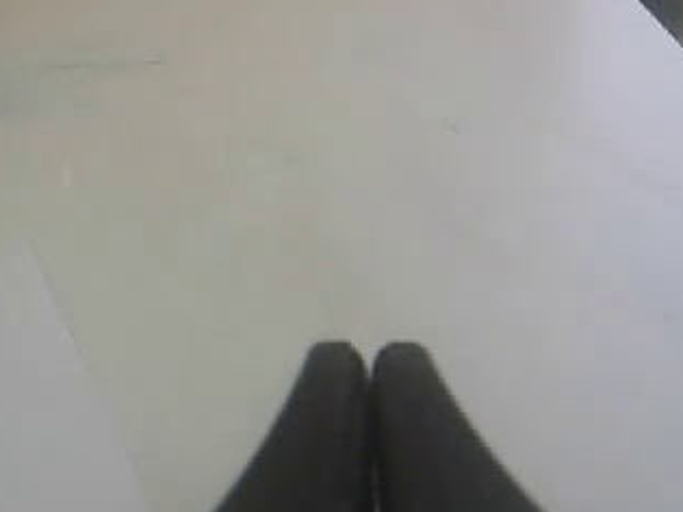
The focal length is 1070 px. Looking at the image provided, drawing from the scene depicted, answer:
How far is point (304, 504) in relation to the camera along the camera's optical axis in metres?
0.087

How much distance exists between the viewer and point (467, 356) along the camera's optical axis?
13.28 inches

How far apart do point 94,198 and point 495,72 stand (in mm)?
184

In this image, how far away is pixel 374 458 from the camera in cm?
10.1

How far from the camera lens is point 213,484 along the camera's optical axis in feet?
0.993

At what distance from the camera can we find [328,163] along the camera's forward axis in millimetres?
416

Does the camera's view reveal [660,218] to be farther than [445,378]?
Yes

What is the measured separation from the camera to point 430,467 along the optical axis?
0.091m

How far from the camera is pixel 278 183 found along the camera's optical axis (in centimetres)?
40.7

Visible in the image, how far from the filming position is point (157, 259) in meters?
0.374

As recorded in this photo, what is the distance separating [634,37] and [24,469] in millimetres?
330

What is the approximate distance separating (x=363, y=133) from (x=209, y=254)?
93 millimetres

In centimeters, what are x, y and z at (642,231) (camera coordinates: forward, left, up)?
(38.3, -10.8, 0.9)

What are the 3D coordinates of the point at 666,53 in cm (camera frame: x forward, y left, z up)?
(47.9, -14.8, 9.2)

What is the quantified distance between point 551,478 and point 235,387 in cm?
9.6

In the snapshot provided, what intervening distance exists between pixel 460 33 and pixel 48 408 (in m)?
0.268

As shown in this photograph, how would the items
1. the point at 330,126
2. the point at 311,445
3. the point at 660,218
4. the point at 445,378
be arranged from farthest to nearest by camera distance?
the point at 330,126, the point at 660,218, the point at 445,378, the point at 311,445

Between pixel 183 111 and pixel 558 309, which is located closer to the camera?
pixel 558 309

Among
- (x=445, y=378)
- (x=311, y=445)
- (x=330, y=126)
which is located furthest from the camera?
(x=330, y=126)

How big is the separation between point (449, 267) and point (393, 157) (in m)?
0.068

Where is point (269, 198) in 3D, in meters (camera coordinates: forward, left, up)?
(0.400, 0.027, 0.022)

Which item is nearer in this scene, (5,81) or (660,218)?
(660,218)

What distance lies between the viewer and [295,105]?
449mm
